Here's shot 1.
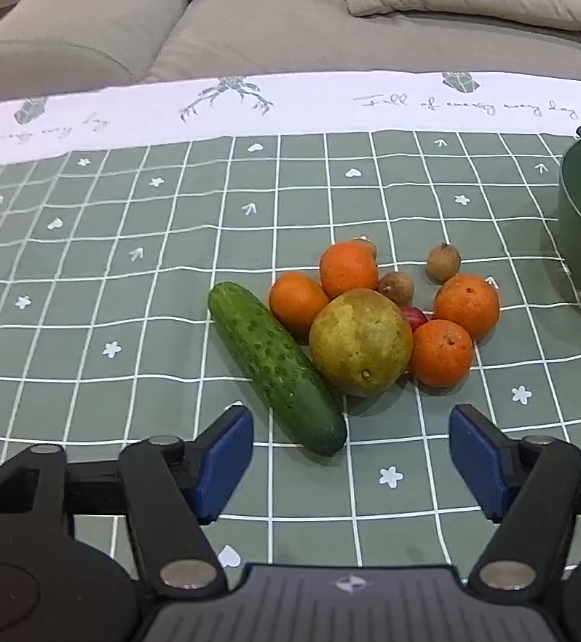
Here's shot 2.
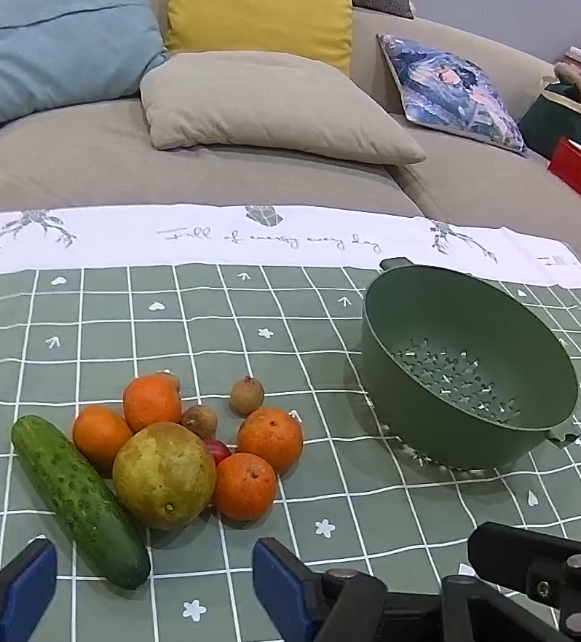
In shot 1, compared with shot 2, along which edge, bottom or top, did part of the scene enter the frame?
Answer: bottom
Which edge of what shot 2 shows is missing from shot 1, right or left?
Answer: right
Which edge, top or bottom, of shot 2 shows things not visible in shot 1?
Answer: top
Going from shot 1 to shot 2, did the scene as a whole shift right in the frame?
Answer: no
